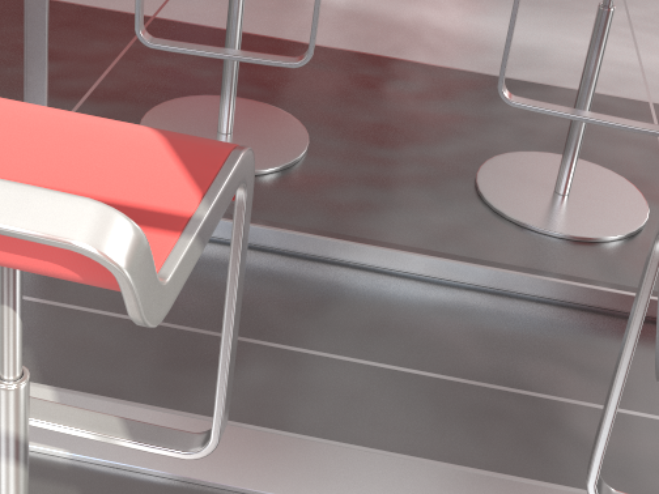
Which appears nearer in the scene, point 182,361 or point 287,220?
point 182,361

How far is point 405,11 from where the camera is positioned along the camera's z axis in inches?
149

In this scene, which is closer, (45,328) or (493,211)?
(45,328)

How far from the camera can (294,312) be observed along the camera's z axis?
2246 millimetres

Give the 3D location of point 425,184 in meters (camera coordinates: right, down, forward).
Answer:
(0.23, -0.15, 2.75)

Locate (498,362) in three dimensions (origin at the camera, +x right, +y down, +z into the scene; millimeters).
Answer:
(316, 214, 2190)

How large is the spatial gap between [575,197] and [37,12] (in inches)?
52.0

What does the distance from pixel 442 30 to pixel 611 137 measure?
784 millimetres

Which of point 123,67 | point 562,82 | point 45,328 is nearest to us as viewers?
point 45,328

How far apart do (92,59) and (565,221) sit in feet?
4.46

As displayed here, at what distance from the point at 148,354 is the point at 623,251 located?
3.68 ft

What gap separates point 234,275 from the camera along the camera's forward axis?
1306mm

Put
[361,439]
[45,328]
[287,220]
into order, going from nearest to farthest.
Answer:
[361,439], [45,328], [287,220]

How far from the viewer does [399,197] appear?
2684 millimetres

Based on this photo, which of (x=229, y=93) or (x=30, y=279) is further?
(x=229, y=93)

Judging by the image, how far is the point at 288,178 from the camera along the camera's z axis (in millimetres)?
2699

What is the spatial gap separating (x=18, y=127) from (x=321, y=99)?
6.45 feet

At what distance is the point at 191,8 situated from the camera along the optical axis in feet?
11.7

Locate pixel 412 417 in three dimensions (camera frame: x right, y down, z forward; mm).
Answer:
(143, 291, 2025)

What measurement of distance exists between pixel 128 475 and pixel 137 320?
96 cm

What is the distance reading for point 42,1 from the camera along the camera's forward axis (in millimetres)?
2213

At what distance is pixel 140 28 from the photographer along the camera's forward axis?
2.52m

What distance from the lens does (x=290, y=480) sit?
1.83 m
